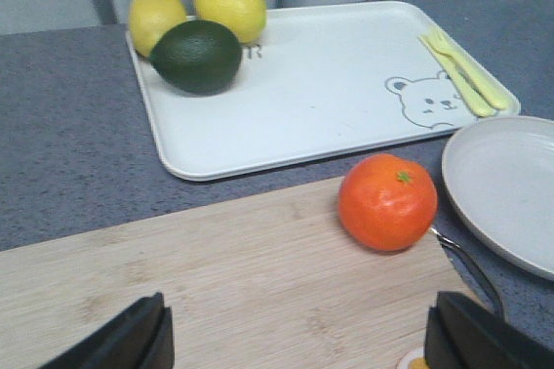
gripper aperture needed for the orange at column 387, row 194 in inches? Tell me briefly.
Just about 2.8 inches.

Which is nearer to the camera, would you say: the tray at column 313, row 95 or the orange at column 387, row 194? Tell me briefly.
The orange, I think.

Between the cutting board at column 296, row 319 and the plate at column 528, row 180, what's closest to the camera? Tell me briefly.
the cutting board

